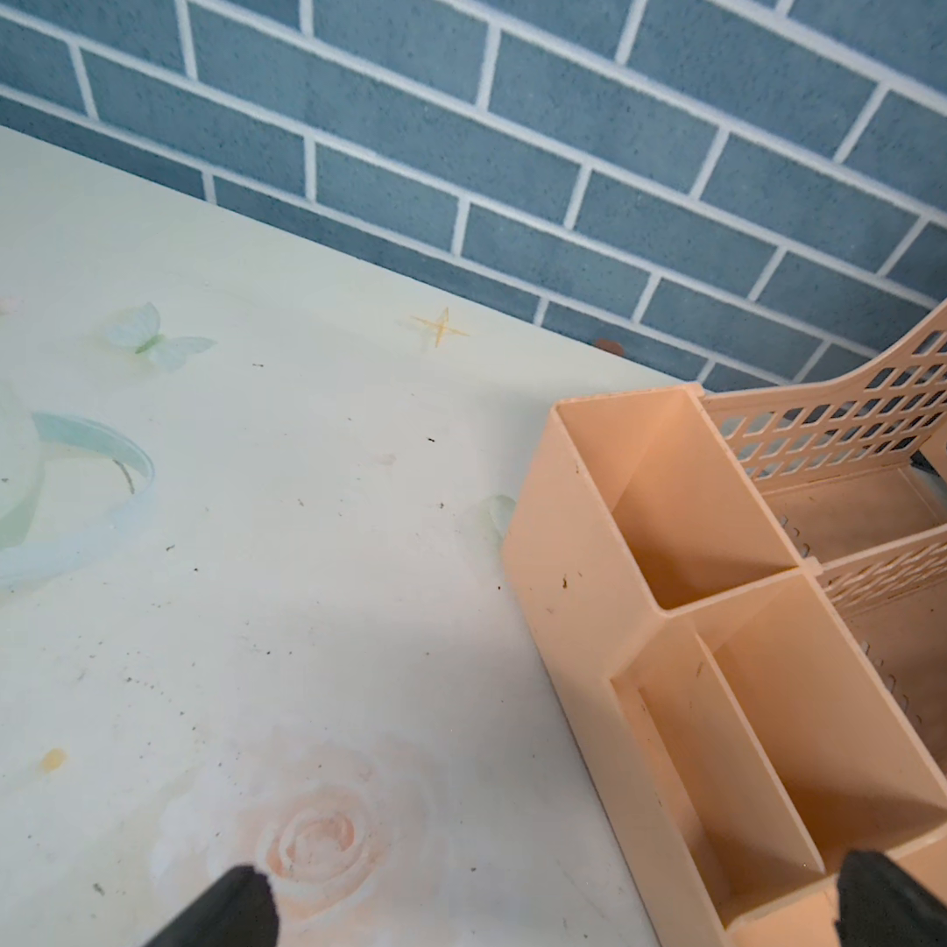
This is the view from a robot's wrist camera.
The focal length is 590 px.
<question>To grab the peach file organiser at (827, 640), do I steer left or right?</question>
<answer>right</answer>
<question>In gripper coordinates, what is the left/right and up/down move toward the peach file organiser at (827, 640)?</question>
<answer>92 mm to the right, 28 mm down</answer>
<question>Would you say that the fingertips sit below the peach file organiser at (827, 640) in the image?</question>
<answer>yes</answer>
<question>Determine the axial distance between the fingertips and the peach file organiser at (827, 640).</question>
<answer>100 mm</answer>
